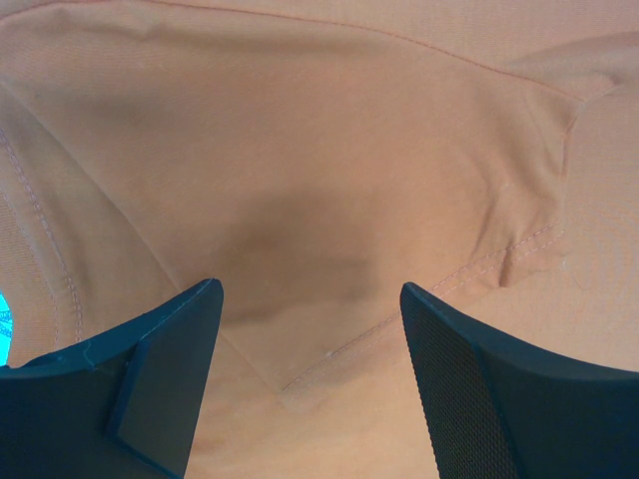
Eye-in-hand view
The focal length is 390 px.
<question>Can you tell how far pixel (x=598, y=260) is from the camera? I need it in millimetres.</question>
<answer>Approximately 193 mm.</answer>
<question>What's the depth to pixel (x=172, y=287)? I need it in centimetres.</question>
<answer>Approximately 16.8 cm.</answer>
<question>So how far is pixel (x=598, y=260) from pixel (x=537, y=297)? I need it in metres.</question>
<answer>Approximately 0.035 m.</answer>
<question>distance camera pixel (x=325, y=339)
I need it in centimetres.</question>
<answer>Approximately 18.7 cm.</answer>
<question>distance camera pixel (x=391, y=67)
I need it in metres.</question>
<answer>Approximately 0.151 m.</answer>
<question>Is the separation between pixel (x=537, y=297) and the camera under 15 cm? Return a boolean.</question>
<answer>False</answer>
